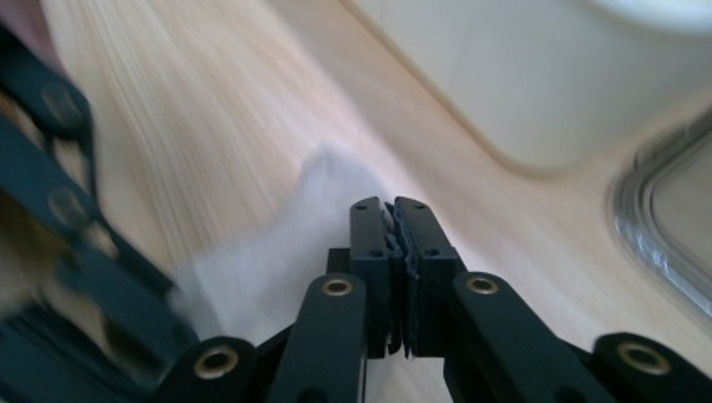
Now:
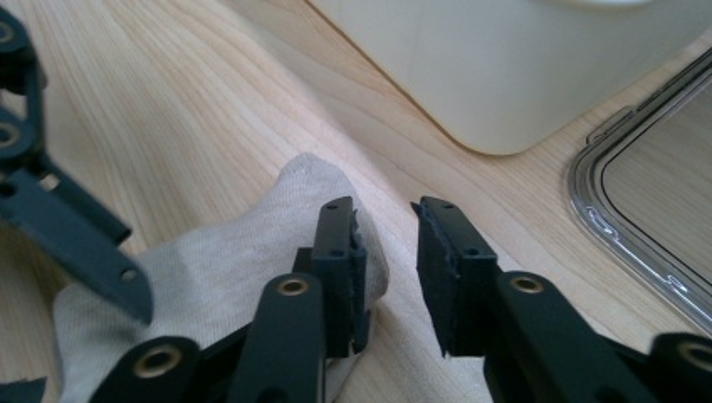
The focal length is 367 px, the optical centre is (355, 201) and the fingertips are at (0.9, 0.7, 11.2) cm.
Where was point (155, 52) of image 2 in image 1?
[195, 51]
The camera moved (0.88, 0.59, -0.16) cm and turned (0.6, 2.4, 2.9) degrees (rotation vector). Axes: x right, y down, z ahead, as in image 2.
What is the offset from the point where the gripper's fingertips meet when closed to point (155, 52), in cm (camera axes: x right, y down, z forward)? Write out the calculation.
Same point in image 1: (195, 51)
Lens distortion: small
Without the rotation = (195, 51) rotated by (-0.6, -2.4, -2.9) degrees = (170, 61)
Disparity in x = 170 - 155 = 15 px
Pixels from centre = 170 - 355 = -185 px
Depth = (focal length * move right - pixels from centre * move ahead) / disparity = (367 * 0.88 - (-185) * (-0.16)) / 15 = (322.96 - 29.6) / 15 = 293.36 / 15 = 19.6 cm
Right of the camera: about -10.9 cm
Down from the camera: about -8.0 cm
From the fingertips = (right, down, depth) - fingertips = (-10.9, -8.0, 19.6) - (0.9, 0.7, 11.2) = (-11.8, -8.7, 8.4) cm
Between the fingers? no
